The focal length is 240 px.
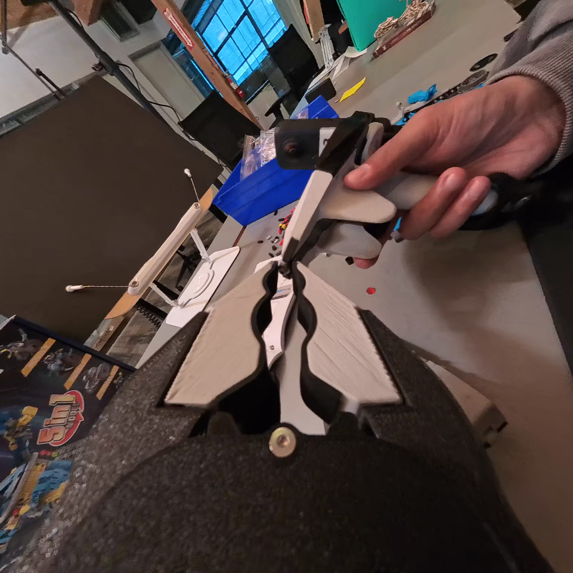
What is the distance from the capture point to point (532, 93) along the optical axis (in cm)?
14.2

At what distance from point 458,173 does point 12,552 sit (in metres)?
0.535

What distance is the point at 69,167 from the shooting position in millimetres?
416

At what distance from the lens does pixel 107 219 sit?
42.0 cm

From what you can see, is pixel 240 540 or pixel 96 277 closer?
pixel 240 540

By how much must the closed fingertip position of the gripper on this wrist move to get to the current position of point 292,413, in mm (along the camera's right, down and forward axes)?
(6, 139, 82)

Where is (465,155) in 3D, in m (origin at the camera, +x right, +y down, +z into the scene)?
(0.125, -0.092, 0.168)

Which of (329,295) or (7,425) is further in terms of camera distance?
(7,425)

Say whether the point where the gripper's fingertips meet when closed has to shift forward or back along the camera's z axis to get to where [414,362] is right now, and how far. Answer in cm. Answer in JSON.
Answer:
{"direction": "back", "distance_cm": 7.8}

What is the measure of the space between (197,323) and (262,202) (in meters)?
0.523

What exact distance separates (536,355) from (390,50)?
1.058 m

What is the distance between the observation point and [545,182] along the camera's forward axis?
18.6cm

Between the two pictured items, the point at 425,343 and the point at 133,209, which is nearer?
the point at 425,343

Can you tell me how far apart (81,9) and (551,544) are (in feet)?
20.003

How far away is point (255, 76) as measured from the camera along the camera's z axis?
4993 millimetres

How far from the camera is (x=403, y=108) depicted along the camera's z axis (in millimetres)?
426

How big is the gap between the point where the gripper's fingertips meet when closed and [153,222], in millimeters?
399

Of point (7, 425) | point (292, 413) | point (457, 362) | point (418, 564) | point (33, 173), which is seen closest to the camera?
point (418, 564)

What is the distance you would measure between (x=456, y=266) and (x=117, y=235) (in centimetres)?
49.8

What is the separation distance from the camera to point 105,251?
0.408 meters

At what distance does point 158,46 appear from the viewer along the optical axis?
4504mm

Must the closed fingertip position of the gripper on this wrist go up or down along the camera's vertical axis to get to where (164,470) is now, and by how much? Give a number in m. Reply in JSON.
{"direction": "down", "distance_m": 0.050}

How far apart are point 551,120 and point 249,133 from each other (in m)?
1.864

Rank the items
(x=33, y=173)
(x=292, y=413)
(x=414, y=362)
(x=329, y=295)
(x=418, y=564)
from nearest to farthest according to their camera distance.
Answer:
(x=418, y=564) → (x=414, y=362) → (x=329, y=295) → (x=292, y=413) → (x=33, y=173)

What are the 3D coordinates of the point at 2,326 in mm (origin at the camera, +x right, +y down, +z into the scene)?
(-337, 48, 285)

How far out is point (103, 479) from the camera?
0.161 ft

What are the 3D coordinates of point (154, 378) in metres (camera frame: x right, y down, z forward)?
(-0.038, 0.026, 0.069)
